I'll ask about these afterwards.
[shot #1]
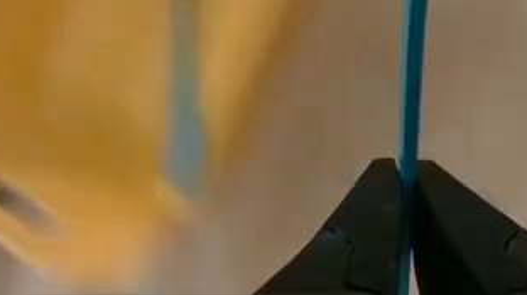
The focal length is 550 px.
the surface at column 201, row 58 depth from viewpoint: 11.1 inches
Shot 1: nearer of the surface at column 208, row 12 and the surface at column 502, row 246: the surface at column 502, row 246
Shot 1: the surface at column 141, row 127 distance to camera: 11.8 inches
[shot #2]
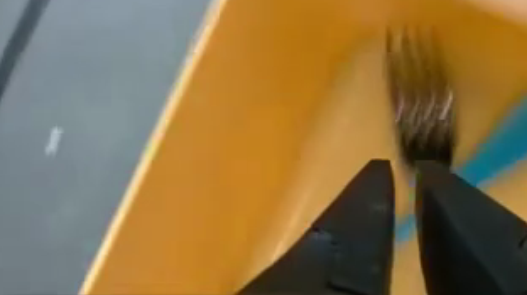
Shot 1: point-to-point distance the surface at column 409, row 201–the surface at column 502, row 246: 0.9 inches
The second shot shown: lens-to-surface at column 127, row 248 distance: 6.8 inches
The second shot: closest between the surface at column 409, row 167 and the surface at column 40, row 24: the surface at column 409, row 167
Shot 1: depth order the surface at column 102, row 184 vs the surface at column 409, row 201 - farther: the surface at column 102, row 184
